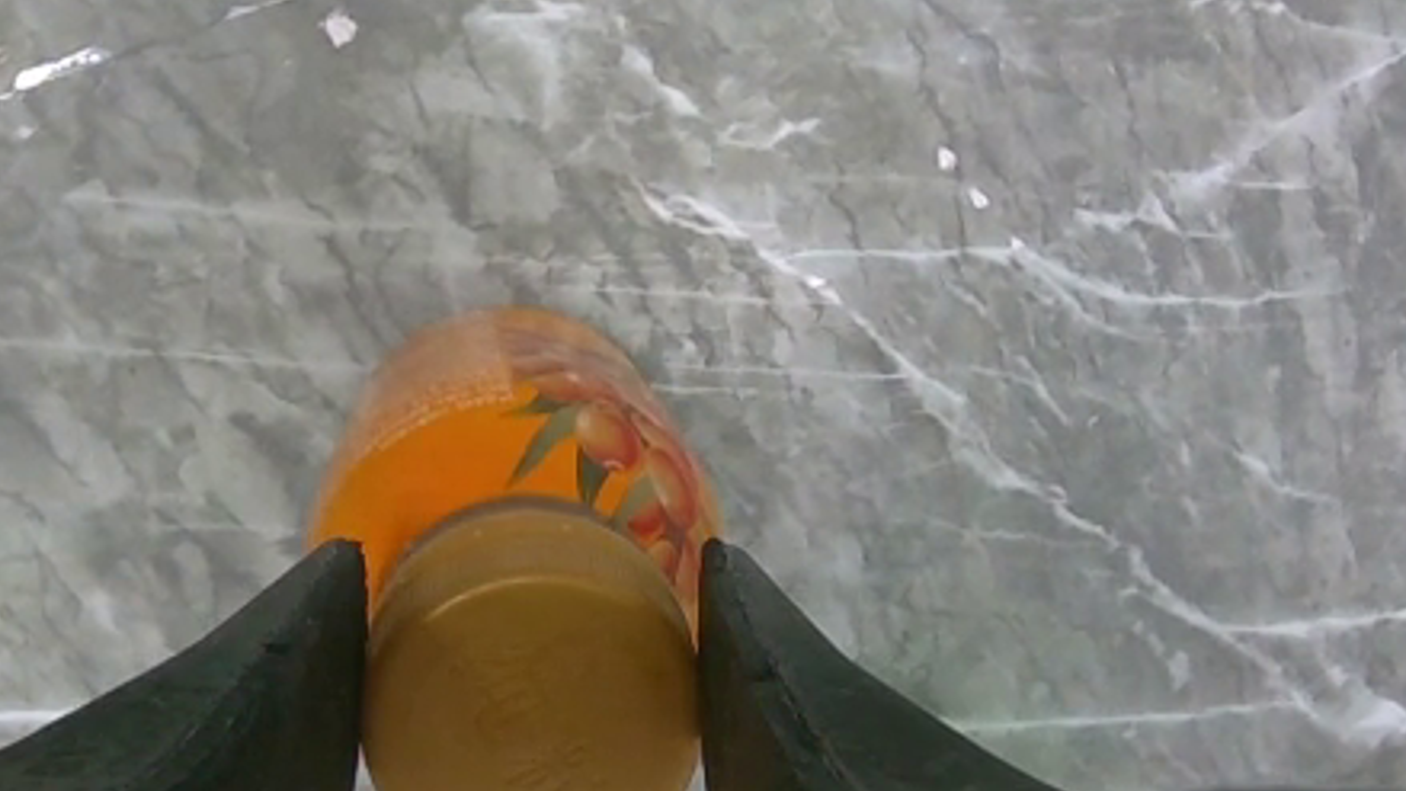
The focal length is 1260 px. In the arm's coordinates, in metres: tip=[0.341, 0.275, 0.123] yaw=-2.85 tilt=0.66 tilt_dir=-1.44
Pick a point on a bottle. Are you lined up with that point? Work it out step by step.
Bottle: pixel (526, 504)
Where the gripper would land, going straight down: (529, 574)
Error right in the picture ≈ -0.001 m
Error up in the picture ≈ 0.009 m
Picture right, in the arm's axes = (cos(yaw), sin(yaw)) = (cos(-2.85), sin(-2.85)) = (-0.958, -0.287)
Picture up, in the arm's axes = (-sin(yaw), cos(yaw)) = (0.287, -0.958)
Move = error right × picture right + error up × picture up = -0.001 × (-0.958, -0.287) + 0.009 × (0.287, -0.958) = (0.004, -0.008) m
New position = tip + move = (0.341, 0.275) + (0.004, -0.008) = (0.345, 0.267) m
Distance to move = √(0.004² + (-0.008)²) = 0.009 m
Lined up (within 0.02 m)? 0.009 < 0.02, so yes
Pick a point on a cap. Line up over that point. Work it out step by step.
Cap: pixel (533, 715)
Where the gripper would land, going straight down: (529, 574)
Error right in the picture ≈ -0.001 m
Error up in the picture ≈ -0.011 m
Picture right, in the arm's axes = (cos(yaw), sin(yaw)) = (cos(-2.85), sin(-2.85)) = (-0.958, -0.287)
Picture up, in the arm's axes = (-sin(yaw), cos(yaw)) = (0.287, -0.958)
Move = error right × picture right + error up × picture up = -0.001 × (-0.958, -0.287) + (-0.011) × (0.287, -0.958) = (-0.002, 0.011) m
New position = tip + move = (0.341, 0.275) + (-0.002, 0.011) = (0.339, 0.286) m
Distance to move = √((-0.002)² + 0.011²) = 0.011 m
Lined up before moving (within 0.02 m)? 0.011 < 0.02, so yes
